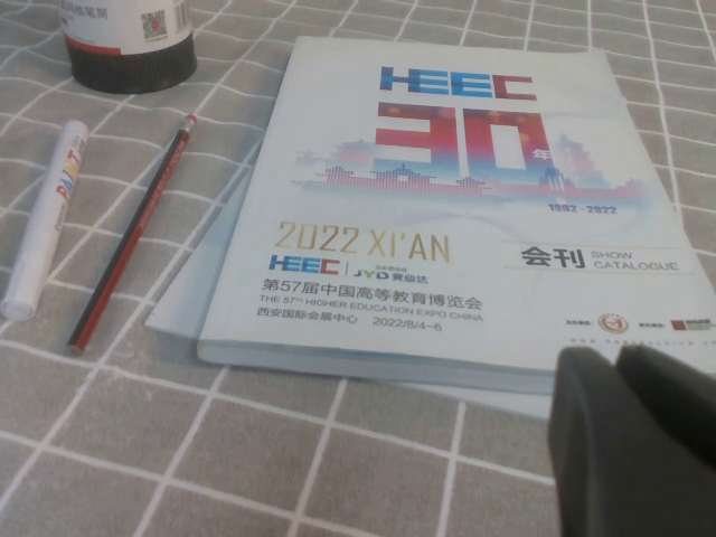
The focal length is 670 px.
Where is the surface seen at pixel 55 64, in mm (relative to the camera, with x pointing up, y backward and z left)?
(143, -459, 198)

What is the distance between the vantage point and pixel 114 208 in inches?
13.68

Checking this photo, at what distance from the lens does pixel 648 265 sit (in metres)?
0.307

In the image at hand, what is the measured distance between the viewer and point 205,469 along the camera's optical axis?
24.0cm

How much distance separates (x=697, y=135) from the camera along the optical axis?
433 mm

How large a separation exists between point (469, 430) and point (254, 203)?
15.2cm

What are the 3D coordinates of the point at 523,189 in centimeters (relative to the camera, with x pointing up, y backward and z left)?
(4.4, -34.9, -8.9)

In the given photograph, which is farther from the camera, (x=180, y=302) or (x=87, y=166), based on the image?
(x=87, y=166)

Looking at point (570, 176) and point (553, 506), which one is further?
point (570, 176)

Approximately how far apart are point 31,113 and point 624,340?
0.355m

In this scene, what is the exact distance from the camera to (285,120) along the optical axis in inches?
15.44

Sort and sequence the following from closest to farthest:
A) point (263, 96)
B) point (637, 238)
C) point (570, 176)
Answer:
point (637, 238) → point (570, 176) → point (263, 96)

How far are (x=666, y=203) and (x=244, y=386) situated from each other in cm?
22.9

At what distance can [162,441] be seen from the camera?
24.8cm

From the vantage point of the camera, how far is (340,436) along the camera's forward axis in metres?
0.252

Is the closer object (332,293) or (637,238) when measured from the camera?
(332,293)

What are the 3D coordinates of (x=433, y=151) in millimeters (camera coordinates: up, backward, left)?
(69, -372, -46)

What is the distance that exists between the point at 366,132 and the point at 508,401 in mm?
184

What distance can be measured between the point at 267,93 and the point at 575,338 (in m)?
0.267

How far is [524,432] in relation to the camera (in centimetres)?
25.8

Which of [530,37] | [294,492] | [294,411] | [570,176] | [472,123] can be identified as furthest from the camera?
[530,37]

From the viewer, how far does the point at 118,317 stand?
29.2cm

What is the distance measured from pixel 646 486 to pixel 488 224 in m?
0.256
